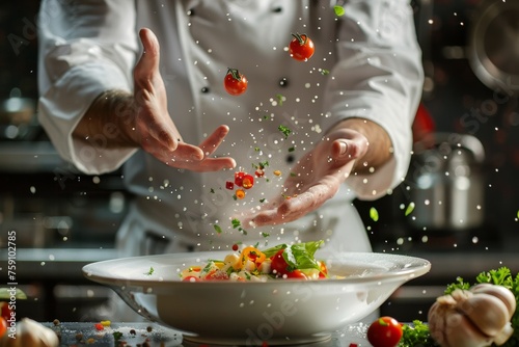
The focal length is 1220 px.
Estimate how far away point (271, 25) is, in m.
1.814
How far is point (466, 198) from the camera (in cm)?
260.4
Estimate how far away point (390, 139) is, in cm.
173.3
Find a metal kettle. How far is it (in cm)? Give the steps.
Position in the image: (447, 183)
Edges: (444, 232), (451, 133)
Size in the image = √((451 - 444)² + (232 - 133)²) = 99 px
True size ≈ 21.0 cm
Distance from the camera = focal length · true size / size in the image = 1220 · 21.0 / 99 = 258.8 cm
